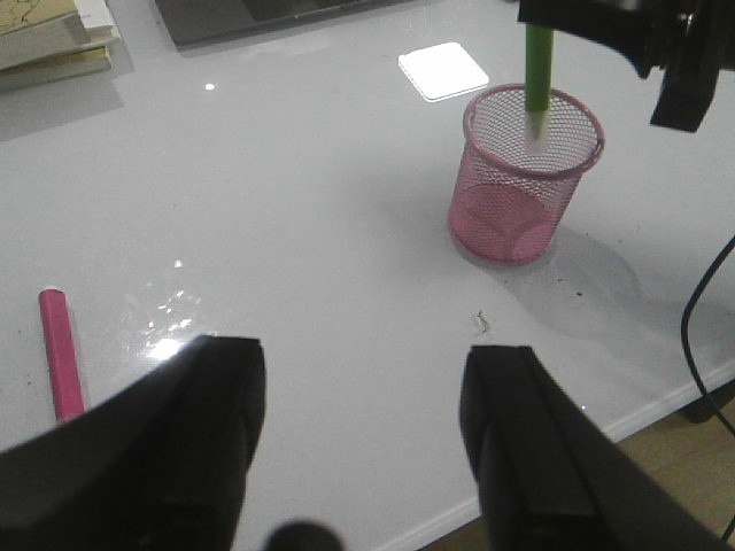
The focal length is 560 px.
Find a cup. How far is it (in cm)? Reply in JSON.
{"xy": [517, 178], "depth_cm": 34.1}
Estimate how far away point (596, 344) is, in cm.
37.7
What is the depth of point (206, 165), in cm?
46.4
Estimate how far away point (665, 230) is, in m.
0.440
